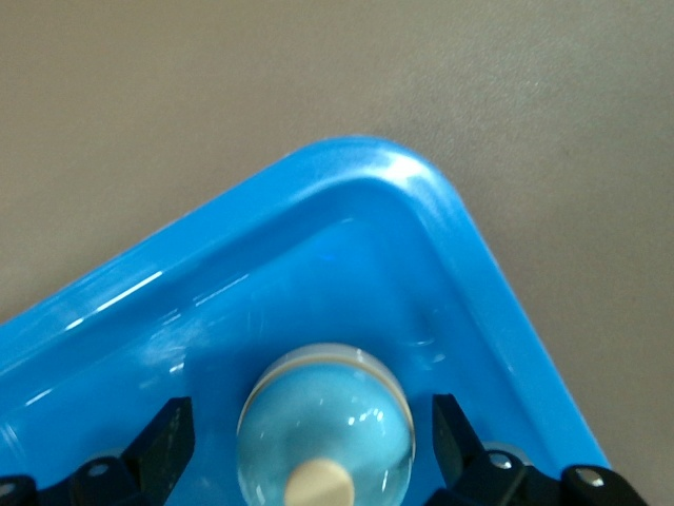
Would you say the pale blue bell at <323, 422> or the point at <79, 143> is farther from the camera?
(A) the pale blue bell at <323, 422> (B) the point at <79, 143>
B
Which of these two is further from the camera: the point at <429, 59>, the tray at <442, 211>?
(A) the tray at <442, 211> (B) the point at <429, 59>
B
Tell me how far into the scene the point at <35, 366> sits, measured from the camera.
(A) 3.5 cm (B) 13.0 cm (C) 6.7 cm (D) 25.1 cm
B
please estimate depth for the point at <284, 163>
(A) 6.6 cm (B) 11.8 cm
B
Where along the depth axis is the point at <579, 105>, counting from the camera?
(A) 10.7 cm (B) 15.3 cm
B
Report the depth value at the point at <370, 250>.
(A) 24.7 cm (B) 9.1 cm (C) 15.0 cm
C
Estimate the camera's range to the point at <422, 43>.
(A) 22.7 cm (B) 33.8 cm (C) 15.3 cm
C
